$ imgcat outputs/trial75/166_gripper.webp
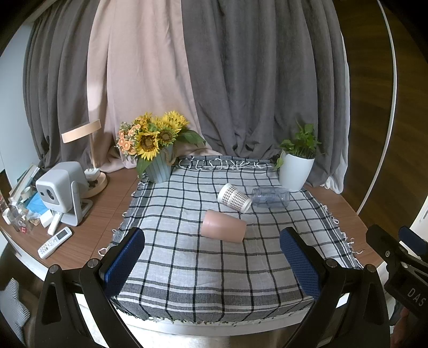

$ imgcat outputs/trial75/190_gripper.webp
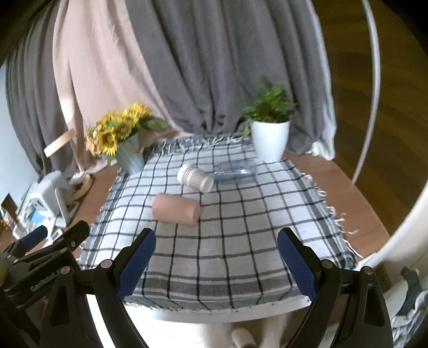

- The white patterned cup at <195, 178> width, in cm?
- 5.9 cm
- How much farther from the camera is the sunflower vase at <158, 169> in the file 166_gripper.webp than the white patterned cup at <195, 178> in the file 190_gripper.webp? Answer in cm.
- 14.4 cm
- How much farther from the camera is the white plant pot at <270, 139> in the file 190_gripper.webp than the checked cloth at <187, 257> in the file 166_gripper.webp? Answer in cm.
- 14.3 cm
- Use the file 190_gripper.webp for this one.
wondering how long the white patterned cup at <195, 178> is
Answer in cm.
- 11.2 cm
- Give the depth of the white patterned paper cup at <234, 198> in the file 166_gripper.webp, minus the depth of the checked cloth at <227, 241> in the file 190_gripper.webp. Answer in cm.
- 14.4 cm
